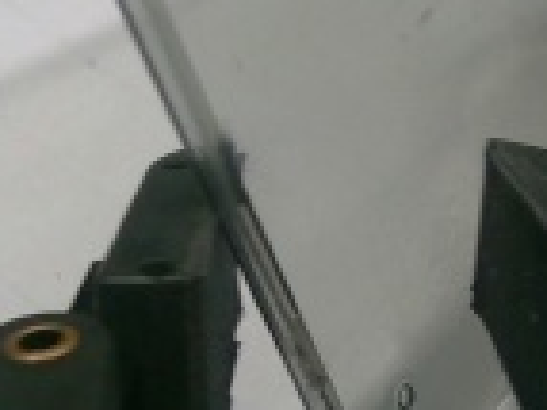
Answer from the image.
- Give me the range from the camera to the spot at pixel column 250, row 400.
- 0.160 metres, roughly.
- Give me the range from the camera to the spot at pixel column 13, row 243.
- 0.175 metres, roughly.
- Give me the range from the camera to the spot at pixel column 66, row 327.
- 0.068 metres, roughly.
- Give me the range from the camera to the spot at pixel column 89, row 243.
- 0.178 metres, roughly.
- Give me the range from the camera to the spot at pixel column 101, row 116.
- 0.207 metres, roughly.
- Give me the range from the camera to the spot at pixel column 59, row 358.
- 0.065 metres, roughly.
